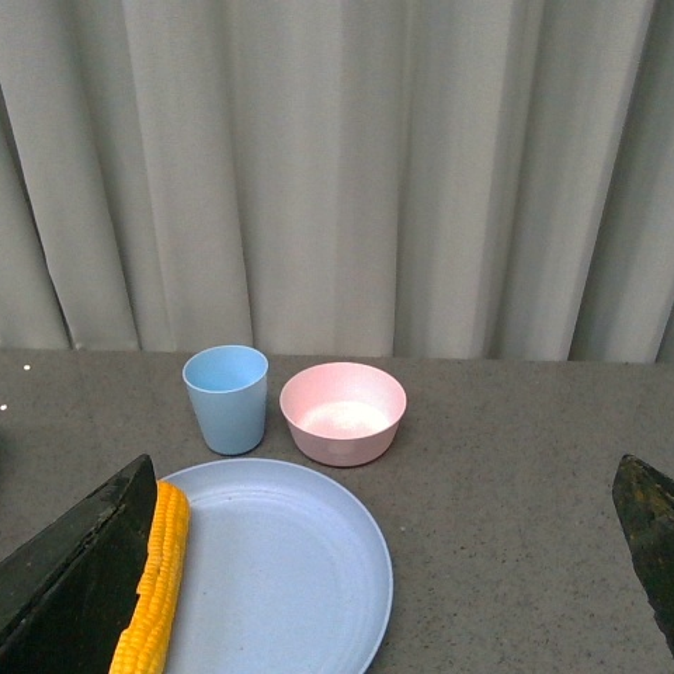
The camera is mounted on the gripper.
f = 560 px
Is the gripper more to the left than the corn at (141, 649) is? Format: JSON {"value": false}
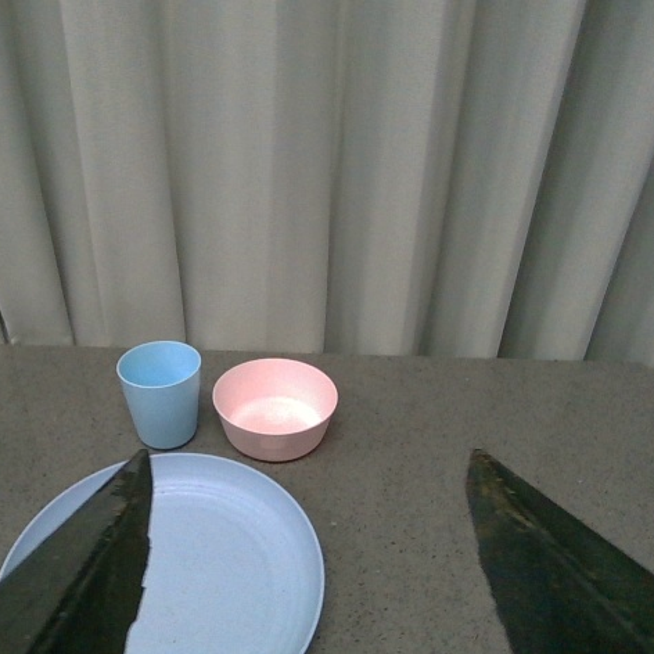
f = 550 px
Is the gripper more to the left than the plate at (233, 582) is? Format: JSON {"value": false}
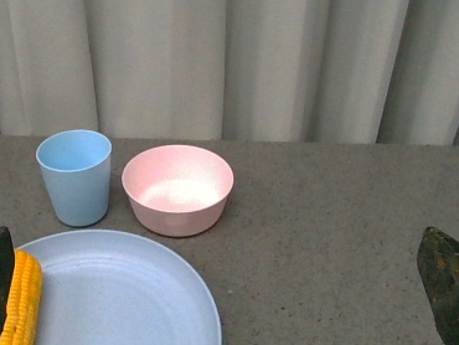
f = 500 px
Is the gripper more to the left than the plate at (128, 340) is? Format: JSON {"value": false}
